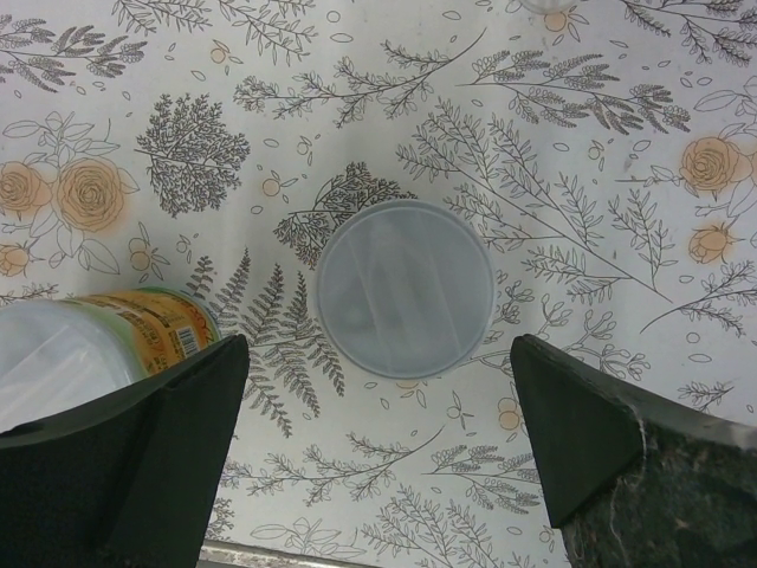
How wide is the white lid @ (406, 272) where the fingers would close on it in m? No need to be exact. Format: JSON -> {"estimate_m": 0.07}
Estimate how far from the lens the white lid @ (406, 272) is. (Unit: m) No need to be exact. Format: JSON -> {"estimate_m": 0.17}
